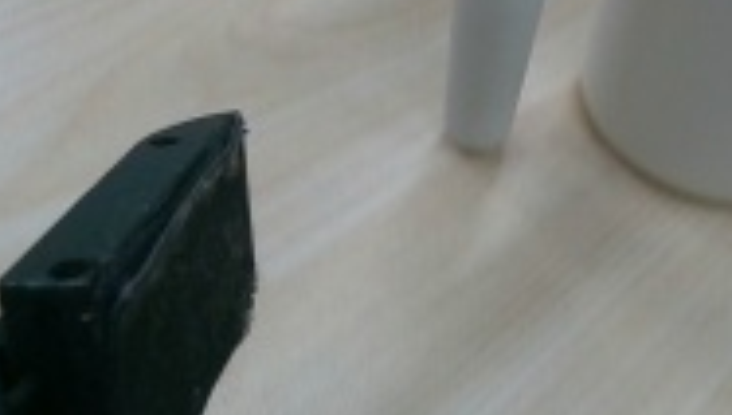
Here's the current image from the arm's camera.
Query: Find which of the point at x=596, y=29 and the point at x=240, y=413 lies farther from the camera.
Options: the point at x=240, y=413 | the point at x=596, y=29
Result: the point at x=596, y=29
